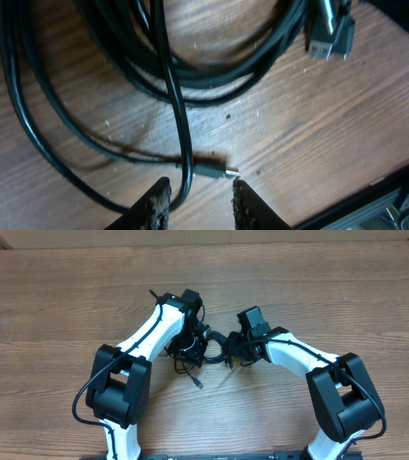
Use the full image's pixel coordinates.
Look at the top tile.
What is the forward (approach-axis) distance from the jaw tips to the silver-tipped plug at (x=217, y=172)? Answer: 5 cm
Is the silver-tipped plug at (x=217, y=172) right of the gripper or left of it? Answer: right
